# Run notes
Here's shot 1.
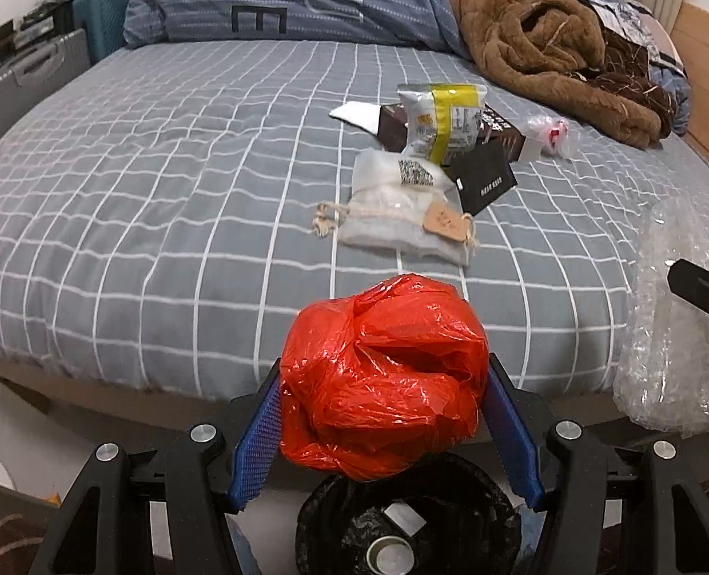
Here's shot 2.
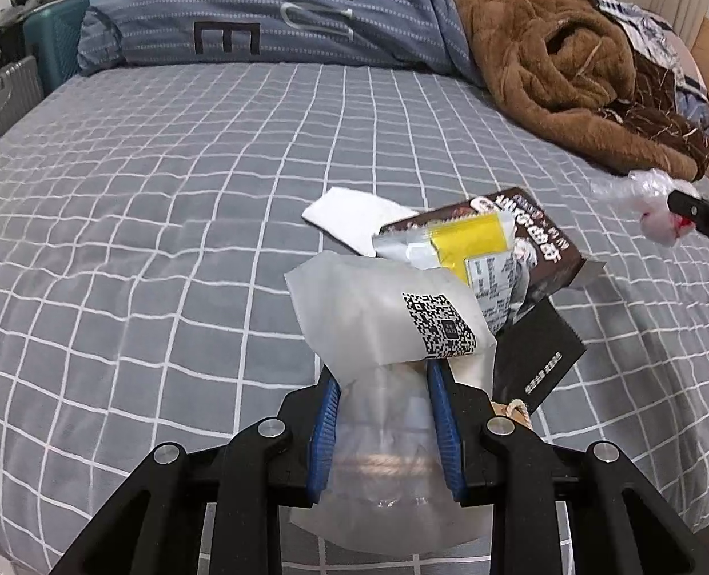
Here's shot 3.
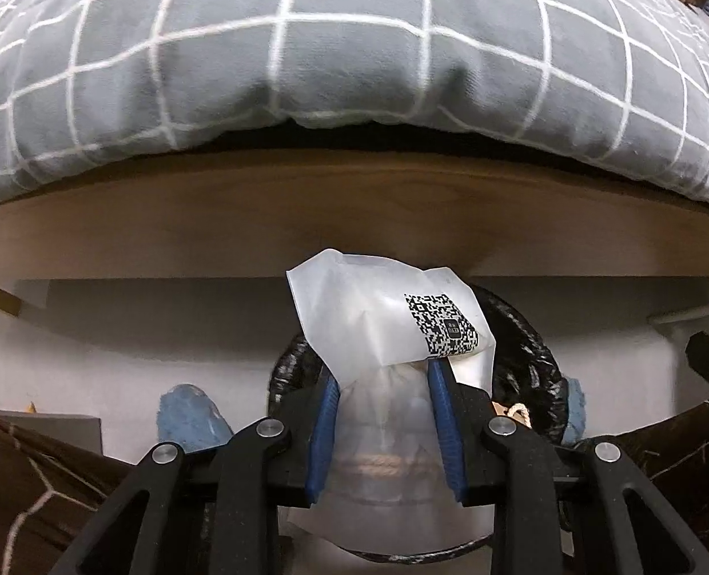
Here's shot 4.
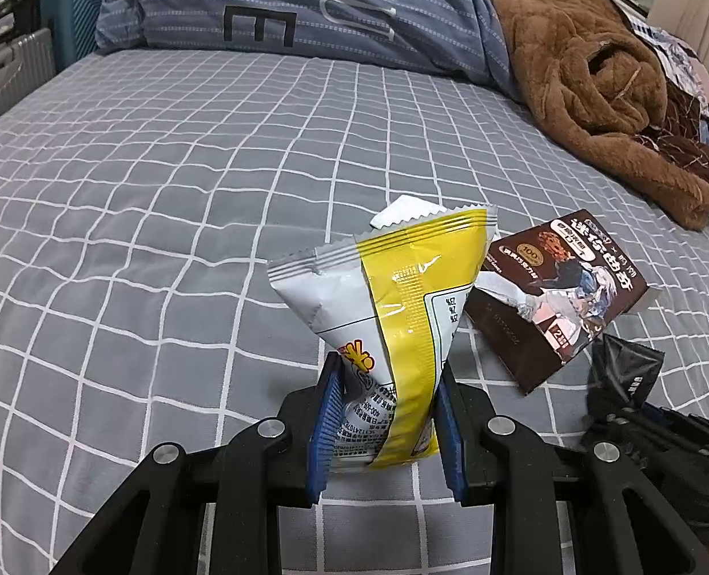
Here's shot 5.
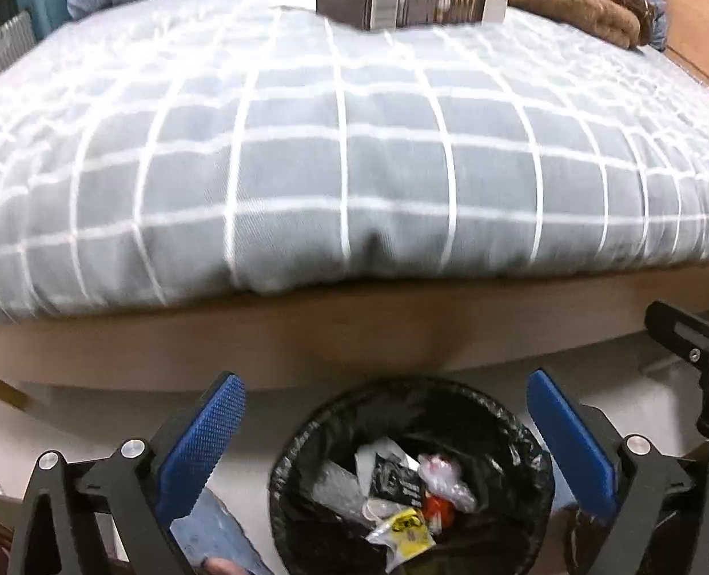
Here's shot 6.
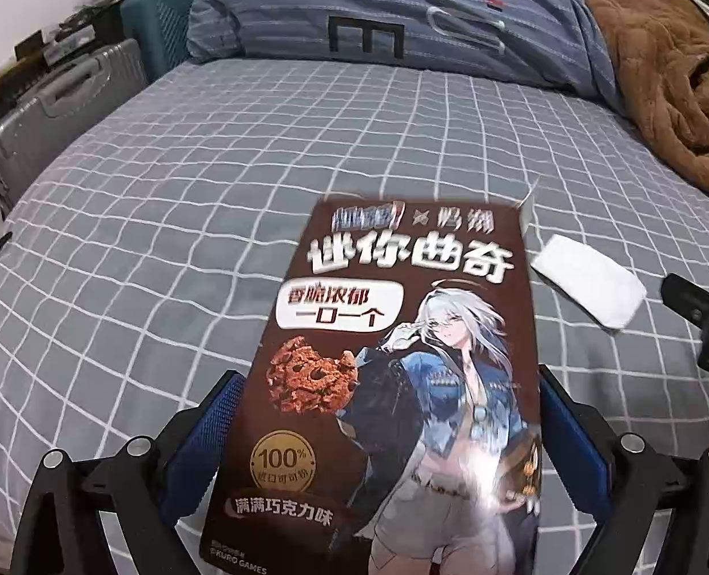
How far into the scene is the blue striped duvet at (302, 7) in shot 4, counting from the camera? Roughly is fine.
The camera sees the blue striped duvet at (302, 7) in shot 4 at a depth of 0.52 m.
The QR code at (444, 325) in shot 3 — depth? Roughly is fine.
The depth at the QR code at (444, 325) in shot 3 is 0.12 m.
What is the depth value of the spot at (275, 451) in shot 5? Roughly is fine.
The spot at (275, 451) in shot 5 sits 0.53 m from the camera.
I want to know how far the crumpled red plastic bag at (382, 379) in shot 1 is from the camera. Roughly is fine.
The estimated depth of the crumpled red plastic bag at (382, 379) in shot 1 from the camera is 0.10 m.
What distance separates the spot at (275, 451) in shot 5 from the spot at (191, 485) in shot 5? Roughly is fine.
The Euclidean distance from the spot at (275, 451) in shot 5 to the spot at (191, 485) in shot 5 measures 0.52 m.
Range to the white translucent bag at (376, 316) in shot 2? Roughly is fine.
The camera sees the white translucent bag at (376, 316) in shot 2 at a depth of 0.11 m.
